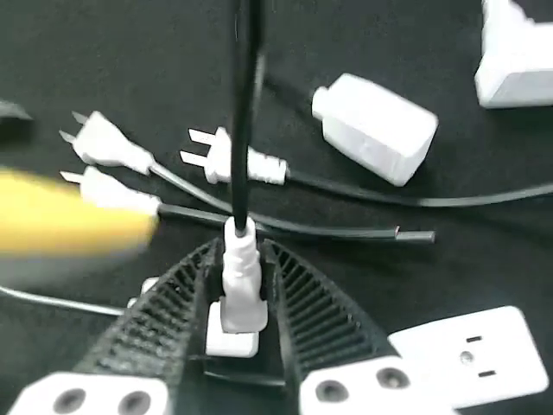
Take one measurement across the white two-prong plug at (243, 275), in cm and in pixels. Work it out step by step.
Real size ≈ 1.2 cm
Edge pixels: (222, 275), (261, 275)
Size in the image = 261 - 222 = 39 px
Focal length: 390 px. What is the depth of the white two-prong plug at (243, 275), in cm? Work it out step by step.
Distance from the camera = focal length · real size / size in the image = 390 · 1.2 / 39 = 12.0 cm
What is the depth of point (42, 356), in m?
0.179
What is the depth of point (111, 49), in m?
0.243
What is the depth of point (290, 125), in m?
0.204
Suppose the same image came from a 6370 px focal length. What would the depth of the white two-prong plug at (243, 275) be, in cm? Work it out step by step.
Distance from the camera = focal length · real size / size in the image = 6370 · 1.2 / 39 = 196.0 cm
